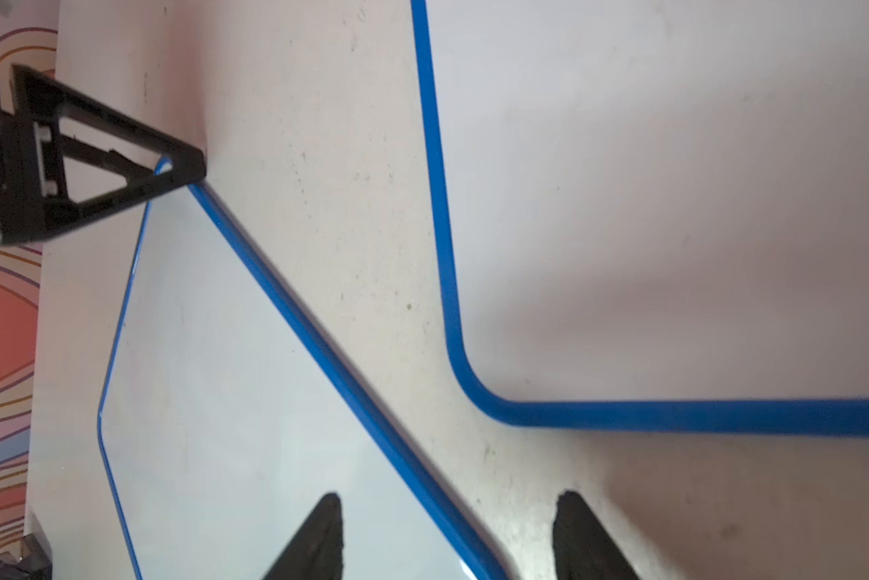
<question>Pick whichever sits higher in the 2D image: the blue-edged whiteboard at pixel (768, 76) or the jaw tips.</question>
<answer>the blue-edged whiteboard at pixel (768, 76)</answer>
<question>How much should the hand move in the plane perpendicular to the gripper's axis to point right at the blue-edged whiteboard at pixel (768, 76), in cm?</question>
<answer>6.2 right / 7.8 up</answer>
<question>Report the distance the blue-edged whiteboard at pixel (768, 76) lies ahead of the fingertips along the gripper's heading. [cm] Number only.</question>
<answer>3.3</answer>
